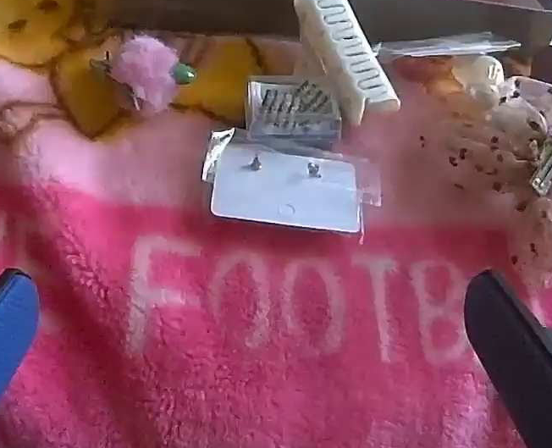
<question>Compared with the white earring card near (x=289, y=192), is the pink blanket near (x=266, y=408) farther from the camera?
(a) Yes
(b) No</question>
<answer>b</answer>
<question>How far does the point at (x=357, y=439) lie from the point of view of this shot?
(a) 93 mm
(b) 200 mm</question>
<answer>b</answer>
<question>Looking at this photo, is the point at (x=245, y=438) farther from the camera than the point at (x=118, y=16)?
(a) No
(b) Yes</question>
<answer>a</answer>
